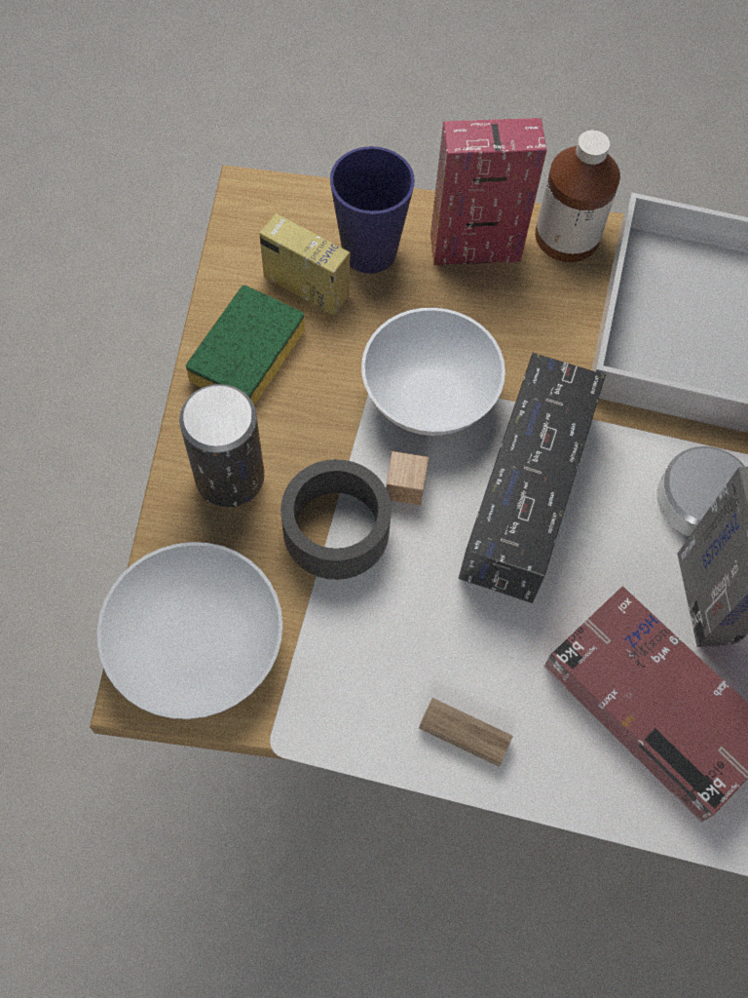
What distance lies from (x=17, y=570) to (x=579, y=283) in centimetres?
107.2

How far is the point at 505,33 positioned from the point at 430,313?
1.475m

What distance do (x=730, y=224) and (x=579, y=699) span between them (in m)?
0.525

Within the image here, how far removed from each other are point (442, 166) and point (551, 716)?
0.518 m

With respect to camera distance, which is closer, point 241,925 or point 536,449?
point 536,449

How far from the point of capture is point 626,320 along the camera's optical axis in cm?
117.5

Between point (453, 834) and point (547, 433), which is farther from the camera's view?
point (453, 834)

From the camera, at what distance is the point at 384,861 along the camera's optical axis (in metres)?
1.670

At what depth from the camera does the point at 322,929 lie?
5.345 ft

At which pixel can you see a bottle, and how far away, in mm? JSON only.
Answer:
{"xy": [578, 199], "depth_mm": 1118}

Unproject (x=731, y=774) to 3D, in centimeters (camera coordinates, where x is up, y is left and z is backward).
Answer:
(-22.7, -29.5, -94.8)

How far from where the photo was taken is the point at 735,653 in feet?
3.385

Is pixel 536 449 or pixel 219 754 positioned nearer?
pixel 536 449

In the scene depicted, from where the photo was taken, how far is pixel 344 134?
2.234 m

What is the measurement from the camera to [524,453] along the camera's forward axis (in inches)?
40.56

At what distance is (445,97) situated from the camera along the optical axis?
7.478 feet

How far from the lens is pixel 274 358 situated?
3.655 ft

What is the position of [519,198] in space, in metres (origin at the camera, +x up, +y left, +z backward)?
(0.291, -0.141, -1.111)
